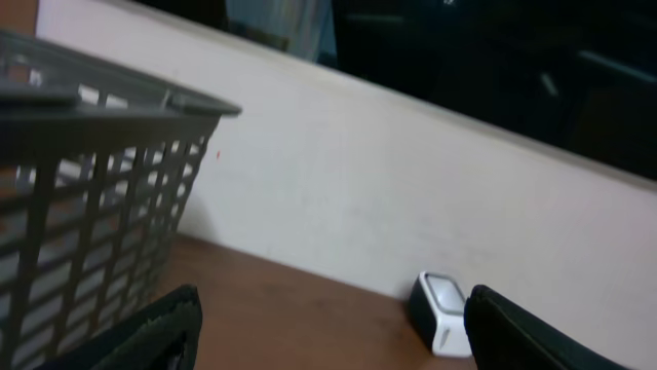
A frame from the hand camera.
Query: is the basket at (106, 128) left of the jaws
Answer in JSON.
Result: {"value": true}
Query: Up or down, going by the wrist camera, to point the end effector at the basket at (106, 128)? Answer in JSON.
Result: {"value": "up"}
